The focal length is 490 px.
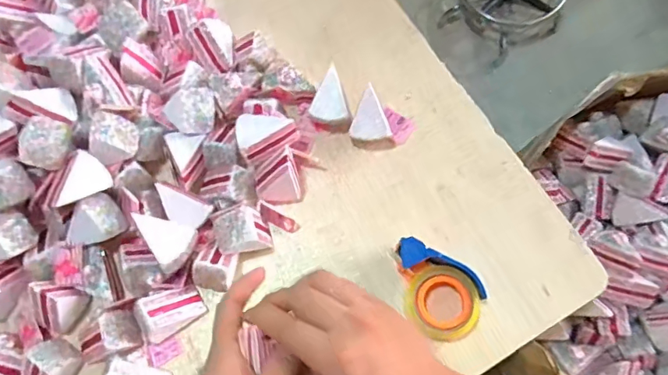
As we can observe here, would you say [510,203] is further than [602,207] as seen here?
No

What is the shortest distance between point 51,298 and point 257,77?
0.449 meters

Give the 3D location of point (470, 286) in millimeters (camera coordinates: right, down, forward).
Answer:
(194, 141, 701)

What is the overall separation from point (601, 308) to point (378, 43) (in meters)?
0.658

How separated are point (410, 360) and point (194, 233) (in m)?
0.439

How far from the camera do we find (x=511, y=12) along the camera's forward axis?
164.4 centimetres

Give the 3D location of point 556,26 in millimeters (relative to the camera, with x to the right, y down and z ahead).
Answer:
(719, -521, 1616)

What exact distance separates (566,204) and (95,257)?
2.902ft

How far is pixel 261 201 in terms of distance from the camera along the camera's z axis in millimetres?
756

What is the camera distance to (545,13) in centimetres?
160.9

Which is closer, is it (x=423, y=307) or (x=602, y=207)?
(x=423, y=307)

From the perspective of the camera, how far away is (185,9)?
2.677 ft

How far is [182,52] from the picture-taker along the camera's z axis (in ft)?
2.746

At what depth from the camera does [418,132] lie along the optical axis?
81.7cm

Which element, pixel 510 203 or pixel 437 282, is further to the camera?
pixel 510 203

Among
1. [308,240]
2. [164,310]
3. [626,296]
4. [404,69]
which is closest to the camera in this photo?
[164,310]

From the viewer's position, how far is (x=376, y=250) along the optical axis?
2.501 feet

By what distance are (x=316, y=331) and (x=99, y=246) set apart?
1.622ft

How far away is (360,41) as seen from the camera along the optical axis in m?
0.866

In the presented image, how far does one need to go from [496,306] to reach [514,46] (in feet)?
3.910

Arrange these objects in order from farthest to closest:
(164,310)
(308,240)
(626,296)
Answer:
1. (626,296)
2. (308,240)
3. (164,310)

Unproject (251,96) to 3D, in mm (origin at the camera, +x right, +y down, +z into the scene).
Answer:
(-137, -152, 809)

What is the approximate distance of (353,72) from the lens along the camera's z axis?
862mm
